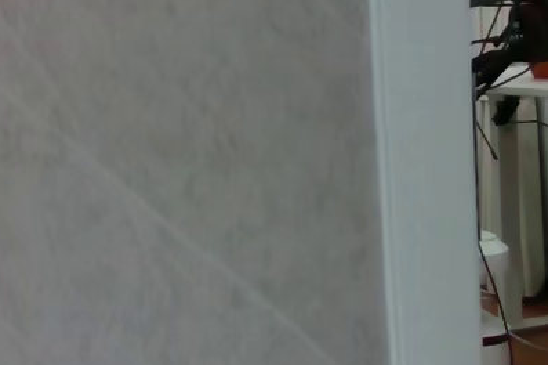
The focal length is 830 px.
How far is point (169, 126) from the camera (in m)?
0.480
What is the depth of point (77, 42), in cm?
46.3
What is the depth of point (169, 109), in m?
0.478
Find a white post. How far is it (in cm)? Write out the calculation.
Location: (425, 197)
Opposite edges: (379, 196), (473, 193)
Span in the image = sqrt((473 - 379)**2 + (196 - 193)**2) = 94 px
True span ~ 5.5 cm
Distance from the camera = focal length * true span / span in the image = 830 * 5.5 / 94 = 48.6 cm
